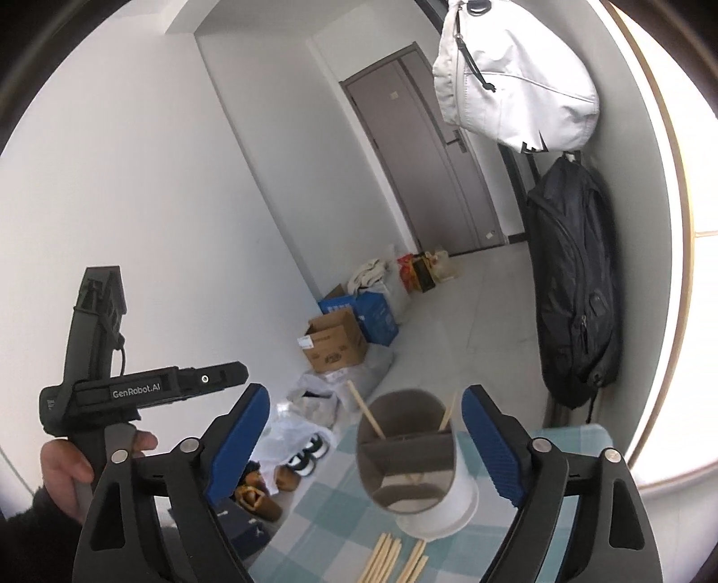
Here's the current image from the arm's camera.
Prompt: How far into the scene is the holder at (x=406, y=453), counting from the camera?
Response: 267 millimeters or so.

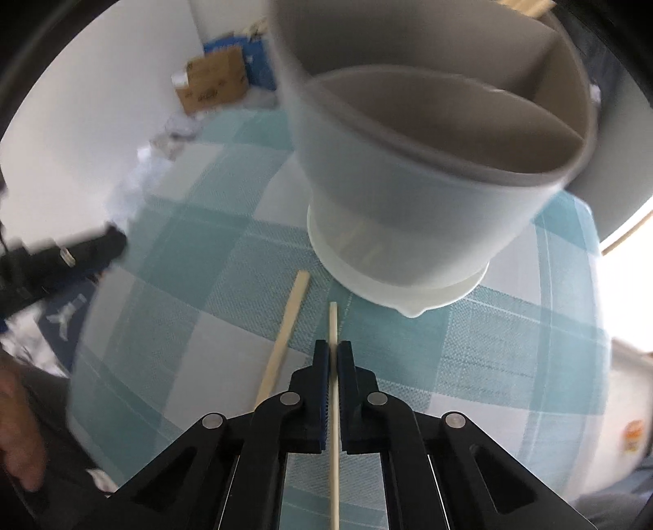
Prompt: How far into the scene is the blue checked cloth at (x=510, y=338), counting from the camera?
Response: 132 millimeters or so.

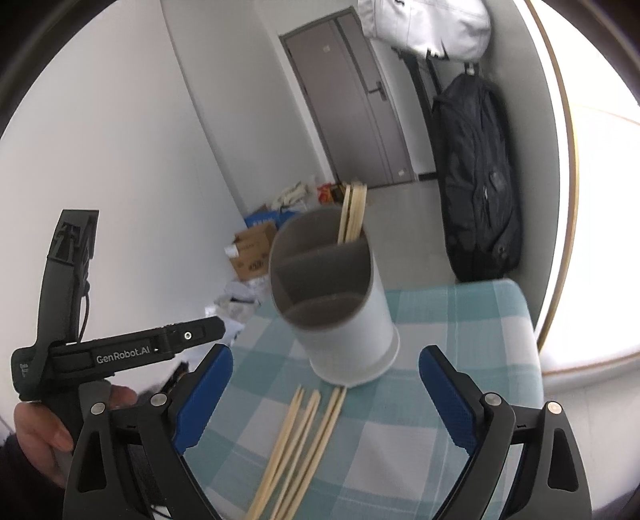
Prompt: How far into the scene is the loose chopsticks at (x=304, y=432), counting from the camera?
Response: 227 millimeters or so.

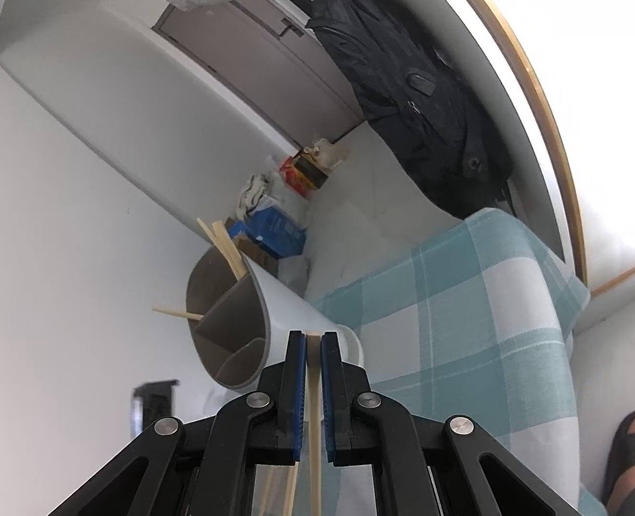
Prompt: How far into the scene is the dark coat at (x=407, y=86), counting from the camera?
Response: 323 millimeters or so.

